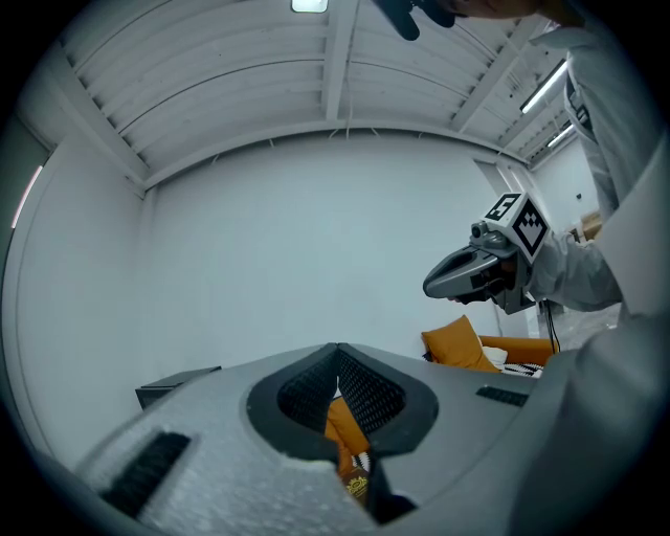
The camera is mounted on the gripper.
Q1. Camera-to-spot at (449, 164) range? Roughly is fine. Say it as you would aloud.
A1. One hundred forty-three centimetres.

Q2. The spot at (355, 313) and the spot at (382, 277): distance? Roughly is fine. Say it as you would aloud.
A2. Twenty-nine centimetres.

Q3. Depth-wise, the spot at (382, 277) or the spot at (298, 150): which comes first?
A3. The spot at (382, 277).

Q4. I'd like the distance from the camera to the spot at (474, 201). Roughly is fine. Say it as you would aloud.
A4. One hundred thirty-four centimetres.

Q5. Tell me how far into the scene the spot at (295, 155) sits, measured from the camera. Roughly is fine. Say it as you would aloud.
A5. One hundred twenty centimetres.

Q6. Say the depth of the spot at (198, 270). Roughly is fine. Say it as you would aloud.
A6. Eighty-eight centimetres.

